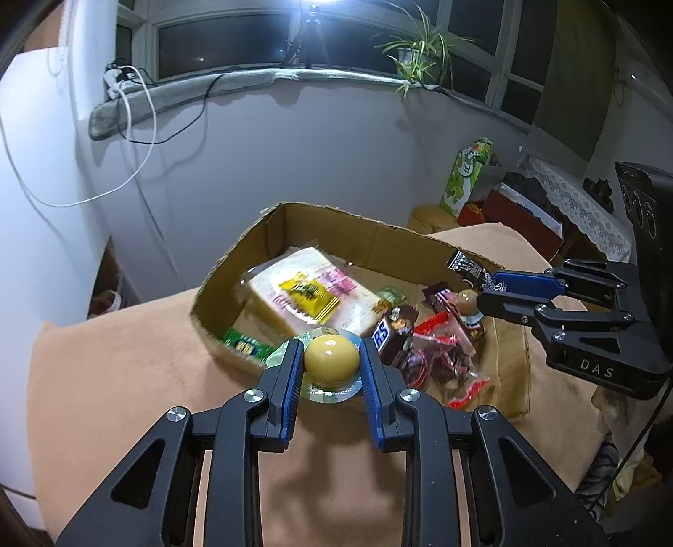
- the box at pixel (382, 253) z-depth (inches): 11
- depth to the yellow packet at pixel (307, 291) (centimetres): 19
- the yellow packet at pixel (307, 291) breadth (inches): 1
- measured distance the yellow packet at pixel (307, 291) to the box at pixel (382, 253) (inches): 5
